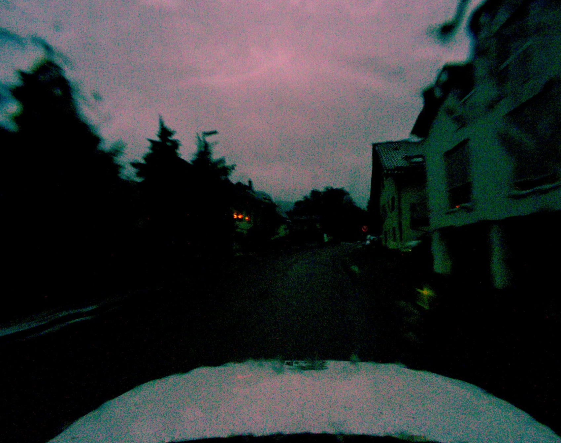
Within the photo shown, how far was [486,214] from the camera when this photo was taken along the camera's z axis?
9572 mm

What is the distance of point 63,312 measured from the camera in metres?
6.84

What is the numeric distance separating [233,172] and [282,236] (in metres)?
26.0

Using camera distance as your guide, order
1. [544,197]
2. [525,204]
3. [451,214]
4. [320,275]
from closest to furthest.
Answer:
[544,197], [525,204], [451,214], [320,275]

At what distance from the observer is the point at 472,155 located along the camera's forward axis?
10.4m

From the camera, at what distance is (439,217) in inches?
500

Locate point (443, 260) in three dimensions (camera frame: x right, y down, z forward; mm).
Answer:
(6703, 1591, 12626)

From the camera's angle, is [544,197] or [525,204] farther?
[525,204]

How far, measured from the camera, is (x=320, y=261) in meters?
21.6

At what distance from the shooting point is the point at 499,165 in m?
9.04

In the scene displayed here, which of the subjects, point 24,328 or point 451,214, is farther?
point 451,214

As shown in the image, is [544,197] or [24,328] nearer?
[24,328]

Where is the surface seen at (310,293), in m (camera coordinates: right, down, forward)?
(0.93, 2.12, 9.39)

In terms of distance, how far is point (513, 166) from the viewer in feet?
28.0

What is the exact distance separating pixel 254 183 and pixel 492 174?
123ft

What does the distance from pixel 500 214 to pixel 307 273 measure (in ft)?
26.5

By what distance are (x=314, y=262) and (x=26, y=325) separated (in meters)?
16.7

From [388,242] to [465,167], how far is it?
19127 millimetres

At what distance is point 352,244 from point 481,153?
955 inches

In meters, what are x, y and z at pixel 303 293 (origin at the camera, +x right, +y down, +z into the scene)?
(0.72, 2.08, 9.19)

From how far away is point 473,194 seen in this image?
10.3 m

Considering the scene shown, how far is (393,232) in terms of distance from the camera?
1052 inches

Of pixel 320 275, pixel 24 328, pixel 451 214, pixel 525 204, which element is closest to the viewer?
pixel 24 328
